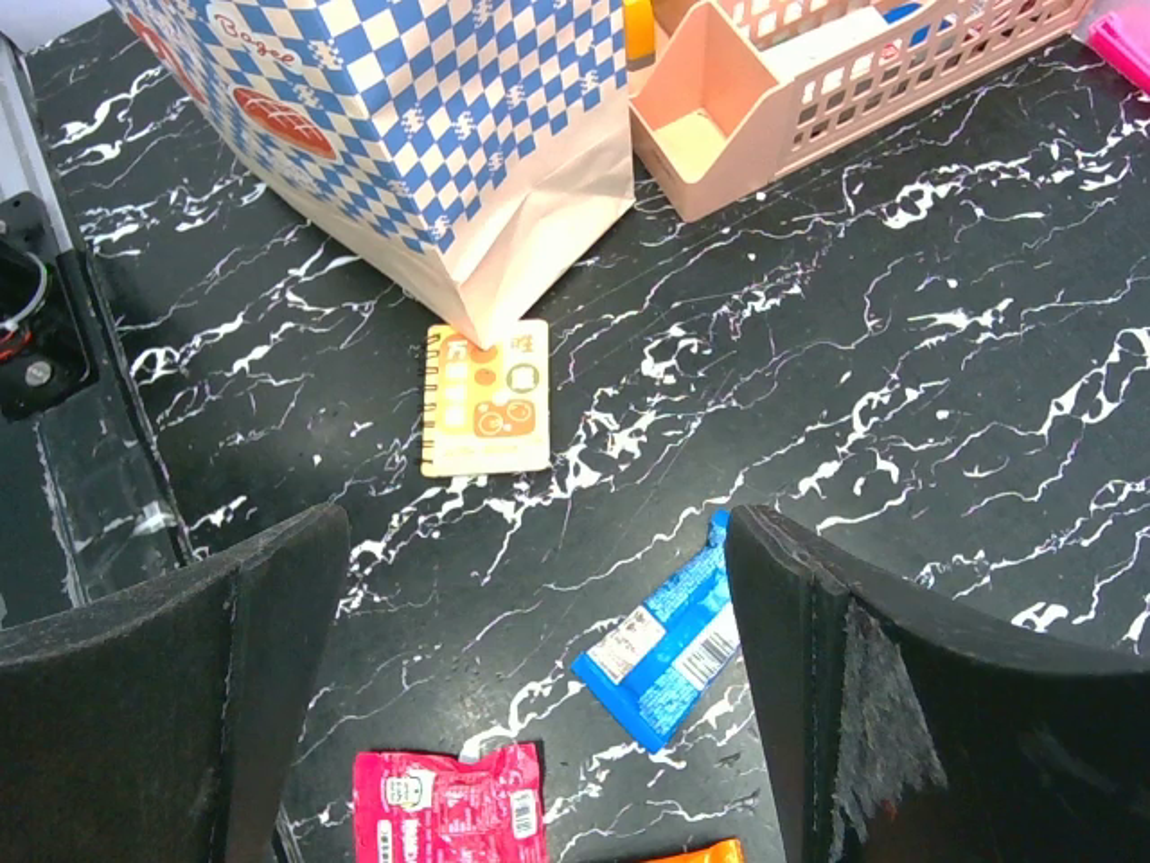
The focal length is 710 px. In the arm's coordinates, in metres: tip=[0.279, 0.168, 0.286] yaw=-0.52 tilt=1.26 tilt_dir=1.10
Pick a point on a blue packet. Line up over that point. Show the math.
Blue packet: pixel (653, 666)
Going straight down, the gripper lands at: (618, 641)
Offset right in the image ≈ 0.019 m
Offset up in the image ≈ -0.012 m
Image right, in the arm's axes = (cos(yaw), sin(yaw)) = (cos(-0.52), sin(-0.52)) = (0.868, -0.497)
Image up, in the arm's axes = (-sin(yaw), cos(yaw)) = (0.497, 0.868)
Move = offset right * image right + offset up * image up = 0.019 * (0.868, -0.497) + (-0.012) * (0.497, 0.868) = (0.011, -0.020) m
Target = tip + move = (0.279, 0.168) + (0.011, -0.020) = (0.290, 0.148) m
Length of the move = sqrt(0.011^2 + (-0.020)^2) = 0.023 m
Lined up to begin with (within 0.02 m)? 0.023 >= 0.02, so no
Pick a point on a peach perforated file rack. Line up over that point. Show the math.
Peach perforated file rack: pixel (705, 97)
Going straight down, the gripper lands at: (618, 641)
Offset right in the image ≈ 0.073 m
Offset up in the image ≈ 0.369 m
Image right, in the arm's axes = (cos(yaw), sin(yaw)) = (cos(-0.52), sin(-0.52)) = (0.868, -0.497)
Image up, in the arm's axes = (-sin(yaw), cos(yaw)) = (0.497, 0.868)
Move = offset right * image right + offset up * image up = 0.073 * (0.868, -0.497) + 0.369 * (0.497, 0.868) = (0.247, 0.284) m
Target = tip + move = (0.279, 0.168) + (0.247, 0.284) = (0.526, 0.452) m
Length of the move = sqrt(0.247^2 + 0.284^2) = 0.376 m
Lined up to begin with (within 0.02 m)? 0.376 >= 0.02, so no
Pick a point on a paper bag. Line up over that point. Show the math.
Paper bag: pixel (450, 135)
Going straight down, the gripper lands at: (618, 641)
Offset right in the image ≈ -0.062 m
Offset up in the image ≈ 0.210 m
Image right, in the arm's axes = (cos(yaw), sin(yaw)) = (cos(-0.52), sin(-0.52)) = (0.868, -0.497)
Image up, in the arm's axes = (-sin(yaw), cos(yaw)) = (0.497, 0.868)
Move = offset right * image right + offset up * image up = -0.062 * (0.868, -0.497) + 0.210 * (0.497, 0.868) = (0.051, 0.213) m
Target = tip + move = (0.279, 0.168) + (0.051, 0.213) = (0.330, 0.381) m
Length of the move = sqrt(0.051^2 + 0.213^2) = 0.219 m
Lined up to begin with (within 0.02 m)? 0.219 >= 0.02, so no
